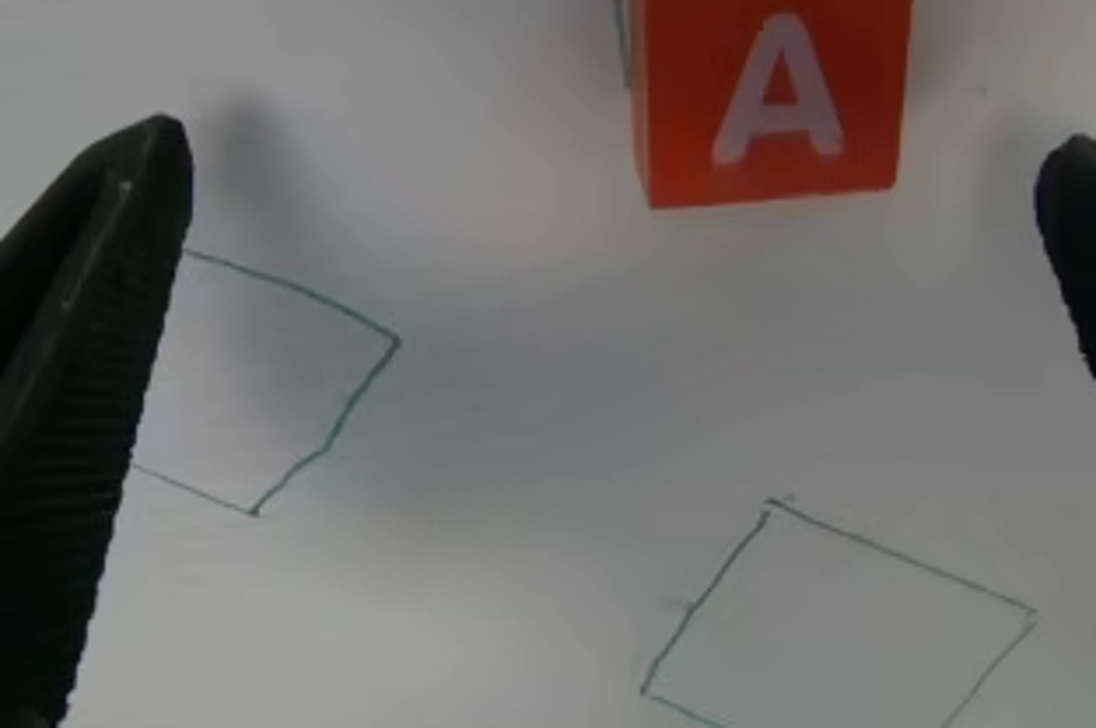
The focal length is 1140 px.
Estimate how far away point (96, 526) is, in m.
0.095
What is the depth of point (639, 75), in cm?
12.6
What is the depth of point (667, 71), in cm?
12.1
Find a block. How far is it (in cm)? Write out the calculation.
Location: (772, 71)
Endpoints: (632, 76), (904, 55)
Size in pixels = sqrt((904 - 632)^2 + (76 - 55)^2) = 273 px
Real size ≈ 2.9 cm
Depth = focal length * real size / size in pixels = 1140 * 2.9 / 273 = 12.1 cm
